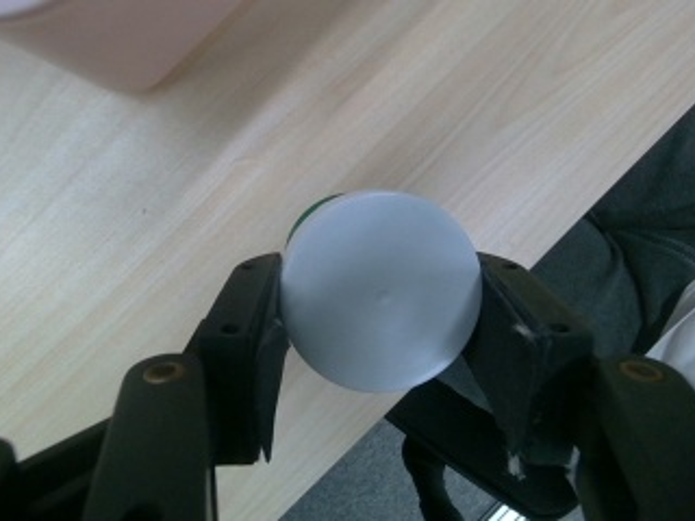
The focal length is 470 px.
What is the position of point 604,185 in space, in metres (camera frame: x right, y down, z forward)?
(0.141, -0.041, 0.264)

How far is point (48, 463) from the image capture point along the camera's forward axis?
0.061m

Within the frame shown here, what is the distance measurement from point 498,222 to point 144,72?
18.2cm

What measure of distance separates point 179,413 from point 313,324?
36 mm

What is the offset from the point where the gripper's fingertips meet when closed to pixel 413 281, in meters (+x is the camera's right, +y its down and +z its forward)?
(0.007, -0.004, -0.022)

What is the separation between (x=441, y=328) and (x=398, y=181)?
152 mm

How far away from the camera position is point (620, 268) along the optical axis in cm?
36.5

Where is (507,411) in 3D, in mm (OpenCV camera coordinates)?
(28, 27, 84)

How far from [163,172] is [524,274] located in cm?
16.8

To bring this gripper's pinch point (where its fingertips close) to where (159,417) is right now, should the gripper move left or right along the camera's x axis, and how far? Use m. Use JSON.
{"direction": "left", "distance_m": 0.029}

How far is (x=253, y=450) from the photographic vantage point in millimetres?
77

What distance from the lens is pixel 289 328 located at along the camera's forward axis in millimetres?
92

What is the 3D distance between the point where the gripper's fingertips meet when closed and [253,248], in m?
0.122

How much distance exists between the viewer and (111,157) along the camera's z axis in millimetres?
200

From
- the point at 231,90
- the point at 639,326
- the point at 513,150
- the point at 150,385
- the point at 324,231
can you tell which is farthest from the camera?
the point at 639,326

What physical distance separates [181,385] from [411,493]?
108.1 cm

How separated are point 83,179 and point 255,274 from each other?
0.483ft

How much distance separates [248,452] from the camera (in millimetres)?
77

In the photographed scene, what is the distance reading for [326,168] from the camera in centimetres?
22.5

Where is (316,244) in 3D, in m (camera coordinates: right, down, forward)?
(-0.006, -0.003, 0.090)

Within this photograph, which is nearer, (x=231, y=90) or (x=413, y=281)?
(x=413, y=281)

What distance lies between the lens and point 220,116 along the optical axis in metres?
0.208

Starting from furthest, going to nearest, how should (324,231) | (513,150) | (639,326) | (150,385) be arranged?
(639,326), (513,150), (324,231), (150,385)

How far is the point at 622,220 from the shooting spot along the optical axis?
0.374m

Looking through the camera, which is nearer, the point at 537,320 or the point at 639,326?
the point at 537,320

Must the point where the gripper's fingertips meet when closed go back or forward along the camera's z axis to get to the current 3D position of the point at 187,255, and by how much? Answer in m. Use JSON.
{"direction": "forward", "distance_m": 0.103}
